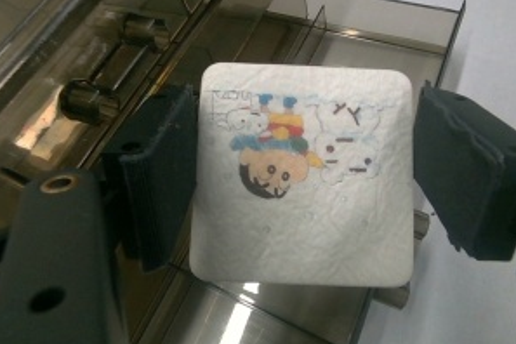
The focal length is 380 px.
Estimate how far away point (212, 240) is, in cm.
8.8
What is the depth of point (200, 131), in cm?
9.2
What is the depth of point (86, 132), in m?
0.10
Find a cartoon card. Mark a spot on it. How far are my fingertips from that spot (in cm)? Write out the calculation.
Where the fingertips would meet: pixel (296, 133), depth: about 10.8 cm
Cartoon card: pixel (303, 198), depth: about 8.9 cm
Forward = object depth - fingertip depth = 8.9 - 10.8 = -1.9 cm
Right of the fingertips: about 0.1 cm
Down from the fingertips: about 1.6 cm
Straight-line distance = sqrt(forward^2 + right^2 + down^2) = sqrt((-1.9)^2 + 0.1^2 + 1.6^2) = 2.5 cm
